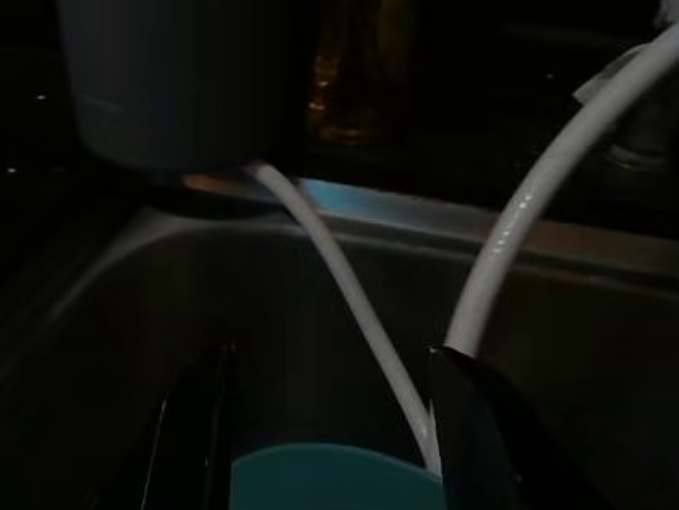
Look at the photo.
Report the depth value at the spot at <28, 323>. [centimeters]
26.2 centimetres

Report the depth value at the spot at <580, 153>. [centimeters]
24.6 centimetres

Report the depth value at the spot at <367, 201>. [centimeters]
33.9 centimetres

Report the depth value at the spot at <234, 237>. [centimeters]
33.3 centimetres

